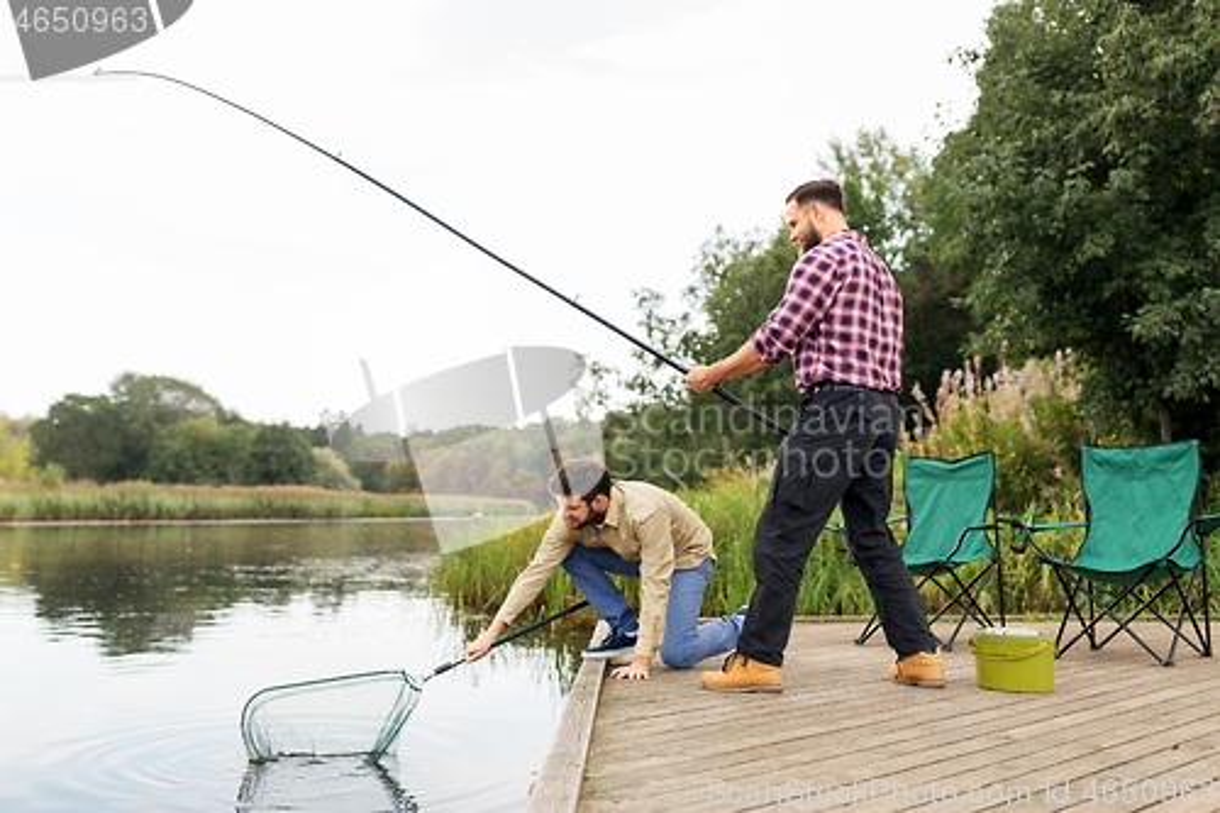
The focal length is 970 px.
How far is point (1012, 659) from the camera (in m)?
3.02
